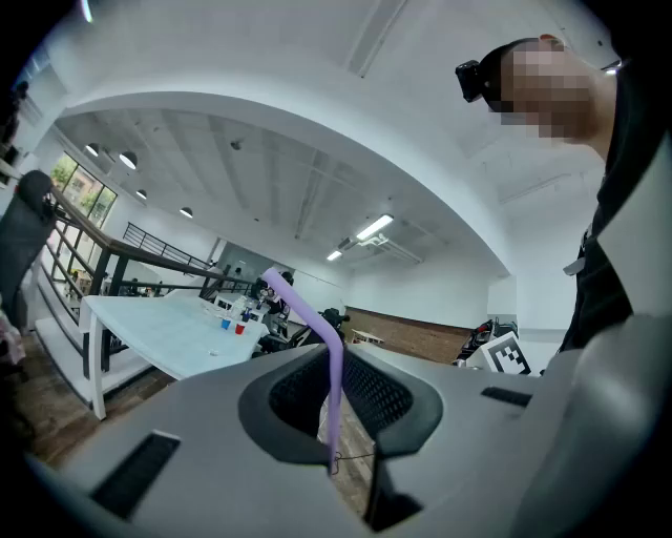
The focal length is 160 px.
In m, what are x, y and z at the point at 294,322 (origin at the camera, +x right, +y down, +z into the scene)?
(-1.527, 2.073, 5.687)

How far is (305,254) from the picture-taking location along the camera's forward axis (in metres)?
6.41

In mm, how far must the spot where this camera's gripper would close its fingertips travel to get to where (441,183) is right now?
1518

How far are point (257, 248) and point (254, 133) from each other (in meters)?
4.18

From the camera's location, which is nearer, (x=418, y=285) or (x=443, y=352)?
(x=443, y=352)

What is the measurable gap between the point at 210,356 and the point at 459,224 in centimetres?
201.3

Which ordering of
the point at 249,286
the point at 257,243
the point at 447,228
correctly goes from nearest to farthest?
1. the point at 447,228
2. the point at 249,286
3. the point at 257,243

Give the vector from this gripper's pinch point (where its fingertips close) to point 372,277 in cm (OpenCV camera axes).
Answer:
(130.7, 33.8, 543.9)

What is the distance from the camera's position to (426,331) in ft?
9.40

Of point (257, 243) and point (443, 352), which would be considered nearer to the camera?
point (443, 352)

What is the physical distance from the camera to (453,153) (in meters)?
1.27

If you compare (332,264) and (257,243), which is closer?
(257,243)

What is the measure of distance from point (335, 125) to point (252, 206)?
5499 millimetres

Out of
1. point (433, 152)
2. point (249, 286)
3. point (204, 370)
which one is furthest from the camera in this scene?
point (249, 286)

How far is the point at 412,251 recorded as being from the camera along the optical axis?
3.95 meters

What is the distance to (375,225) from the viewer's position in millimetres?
3057

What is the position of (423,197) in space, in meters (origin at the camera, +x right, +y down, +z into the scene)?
(0.715, -0.566, 1.129)

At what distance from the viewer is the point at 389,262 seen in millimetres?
4956

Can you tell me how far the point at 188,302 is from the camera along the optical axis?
3.555 feet

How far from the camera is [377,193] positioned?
3007 mm

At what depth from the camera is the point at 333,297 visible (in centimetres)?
649.2

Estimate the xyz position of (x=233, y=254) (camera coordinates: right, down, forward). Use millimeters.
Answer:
(-4026, -481, 5674)

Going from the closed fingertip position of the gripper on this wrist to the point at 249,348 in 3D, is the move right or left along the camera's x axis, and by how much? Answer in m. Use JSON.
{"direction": "left", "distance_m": 0.543}

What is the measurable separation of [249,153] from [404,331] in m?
5.49

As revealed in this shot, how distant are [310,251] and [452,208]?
226.35 inches

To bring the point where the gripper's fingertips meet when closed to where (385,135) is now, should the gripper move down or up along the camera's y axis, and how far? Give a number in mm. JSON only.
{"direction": "up", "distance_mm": 1057}

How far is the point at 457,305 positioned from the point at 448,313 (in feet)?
0.73
